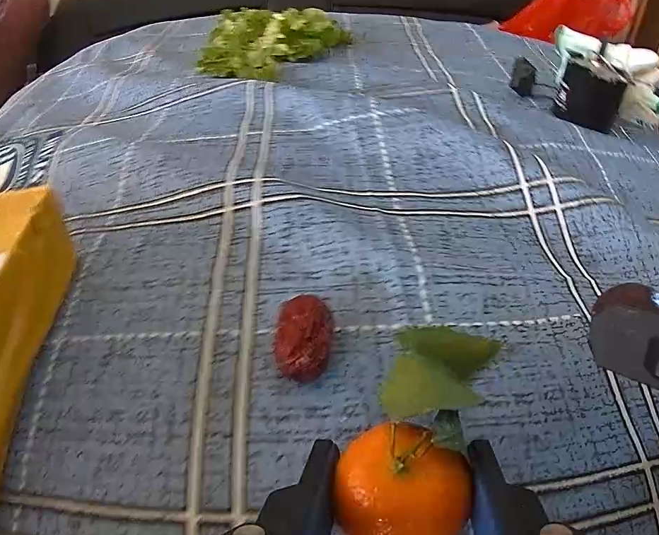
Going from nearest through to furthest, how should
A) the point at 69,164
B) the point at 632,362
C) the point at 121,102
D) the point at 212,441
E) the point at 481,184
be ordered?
the point at 632,362, the point at 212,441, the point at 481,184, the point at 69,164, the point at 121,102

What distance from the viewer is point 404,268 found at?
0.584 feet

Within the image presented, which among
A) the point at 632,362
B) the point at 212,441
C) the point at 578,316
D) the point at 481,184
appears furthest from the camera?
the point at 481,184

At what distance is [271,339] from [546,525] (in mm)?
115

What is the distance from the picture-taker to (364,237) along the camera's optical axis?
7.42 inches

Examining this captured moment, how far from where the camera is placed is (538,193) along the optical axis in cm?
21.2

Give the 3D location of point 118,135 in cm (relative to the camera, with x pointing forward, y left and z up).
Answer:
(27.9, 15.4, 9.9)

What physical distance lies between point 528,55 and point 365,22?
202 mm

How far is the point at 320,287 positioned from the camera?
177 millimetres

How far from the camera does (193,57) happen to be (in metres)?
0.410

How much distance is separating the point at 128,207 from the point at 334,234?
0.121m

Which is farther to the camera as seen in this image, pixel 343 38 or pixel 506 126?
pixel 343 38

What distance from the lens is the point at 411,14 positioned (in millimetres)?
1214

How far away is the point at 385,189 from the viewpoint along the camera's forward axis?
0.740 ft

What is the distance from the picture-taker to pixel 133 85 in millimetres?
359

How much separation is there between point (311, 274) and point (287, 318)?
37mm

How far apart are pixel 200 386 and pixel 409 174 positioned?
15.7 centimetres

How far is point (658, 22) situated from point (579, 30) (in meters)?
0.555

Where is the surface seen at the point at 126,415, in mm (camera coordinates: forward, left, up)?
(136, 74, -48)

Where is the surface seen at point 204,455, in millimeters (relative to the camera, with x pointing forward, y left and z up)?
(127, 42, -58)

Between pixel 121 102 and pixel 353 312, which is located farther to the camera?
pixel 121 102

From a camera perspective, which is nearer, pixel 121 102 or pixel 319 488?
pixel 319 488

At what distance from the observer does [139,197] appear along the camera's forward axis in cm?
22.8
